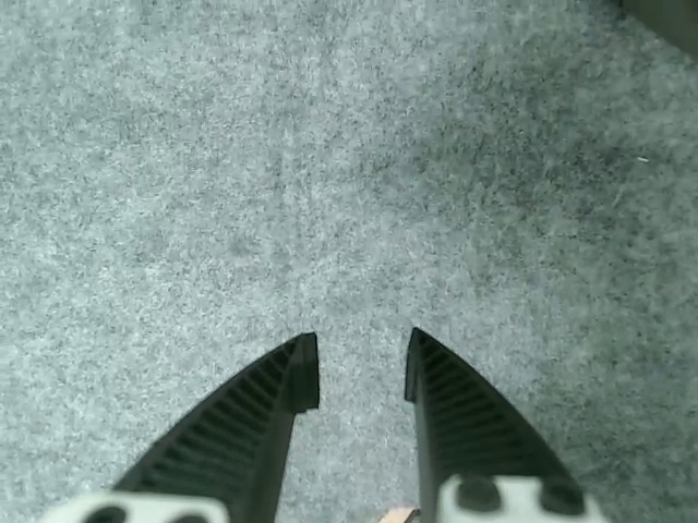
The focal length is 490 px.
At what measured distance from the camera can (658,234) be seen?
0.607 feet

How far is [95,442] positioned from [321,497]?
104mm

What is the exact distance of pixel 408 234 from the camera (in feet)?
0.64

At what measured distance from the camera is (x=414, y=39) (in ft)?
0.60

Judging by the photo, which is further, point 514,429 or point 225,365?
point 225,365

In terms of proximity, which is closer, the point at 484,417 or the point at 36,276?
the point at 484,417

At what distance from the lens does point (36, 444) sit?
227 mm

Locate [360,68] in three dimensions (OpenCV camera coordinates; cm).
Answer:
(0.8, -7.0, 18.6)

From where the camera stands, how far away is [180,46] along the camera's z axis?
192mm

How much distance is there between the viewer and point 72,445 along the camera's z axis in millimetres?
226

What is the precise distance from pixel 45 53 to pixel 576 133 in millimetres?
206

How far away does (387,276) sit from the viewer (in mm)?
198

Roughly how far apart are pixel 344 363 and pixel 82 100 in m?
0.15

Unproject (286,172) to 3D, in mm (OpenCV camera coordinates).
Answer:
(-21, -33, 196)

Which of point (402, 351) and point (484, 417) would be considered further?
point (402, 351)

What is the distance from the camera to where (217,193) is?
0.657 feet

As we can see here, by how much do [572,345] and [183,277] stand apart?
0.520 feet
